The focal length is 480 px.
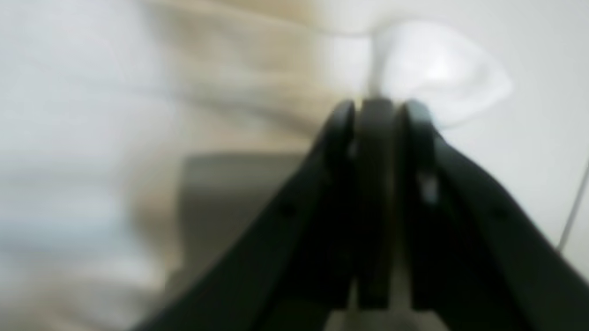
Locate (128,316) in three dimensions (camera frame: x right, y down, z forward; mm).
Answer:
(-42, 39, 135)

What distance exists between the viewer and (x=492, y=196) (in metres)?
0.08

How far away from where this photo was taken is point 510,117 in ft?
0.41

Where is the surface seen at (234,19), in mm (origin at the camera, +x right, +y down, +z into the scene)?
(-14, -37, 130)

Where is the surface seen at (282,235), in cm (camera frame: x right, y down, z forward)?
(-0.1, 1.1, 7.8)

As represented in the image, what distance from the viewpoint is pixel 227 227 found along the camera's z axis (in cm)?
13.4

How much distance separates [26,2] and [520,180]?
13.5 cm

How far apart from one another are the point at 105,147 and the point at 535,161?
115mm

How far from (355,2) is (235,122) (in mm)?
45

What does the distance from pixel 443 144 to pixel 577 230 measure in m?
0.06

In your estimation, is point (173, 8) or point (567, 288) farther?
point (173, 8)

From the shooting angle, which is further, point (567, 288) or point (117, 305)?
point (117, 305)

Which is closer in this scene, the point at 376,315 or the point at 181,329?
the point at 181,329

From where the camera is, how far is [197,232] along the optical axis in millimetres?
134

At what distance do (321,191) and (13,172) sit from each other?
0.09 metres

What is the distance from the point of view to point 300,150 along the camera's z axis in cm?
13.1

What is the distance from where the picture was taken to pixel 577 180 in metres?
0.13

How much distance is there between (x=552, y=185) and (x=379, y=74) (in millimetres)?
59

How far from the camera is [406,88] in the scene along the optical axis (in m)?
0.13

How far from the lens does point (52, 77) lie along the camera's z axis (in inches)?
5.30

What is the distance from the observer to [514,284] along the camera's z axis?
0.198 ft
